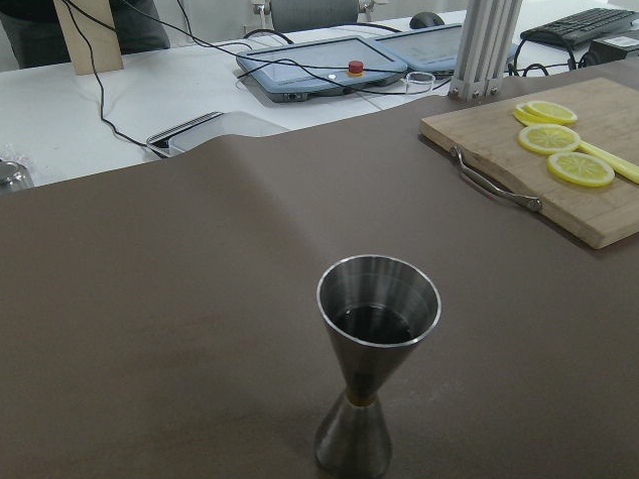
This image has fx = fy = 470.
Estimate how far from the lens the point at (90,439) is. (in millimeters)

About 251 mm.

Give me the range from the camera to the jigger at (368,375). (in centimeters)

18.9 cm.

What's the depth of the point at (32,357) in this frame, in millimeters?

The camera is 291 mm from the point at (32,357).

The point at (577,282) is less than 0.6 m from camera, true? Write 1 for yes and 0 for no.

1

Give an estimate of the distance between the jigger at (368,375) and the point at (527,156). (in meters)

Just about 0.365 m.

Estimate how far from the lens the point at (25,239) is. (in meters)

Somewhere near 0.380 m.

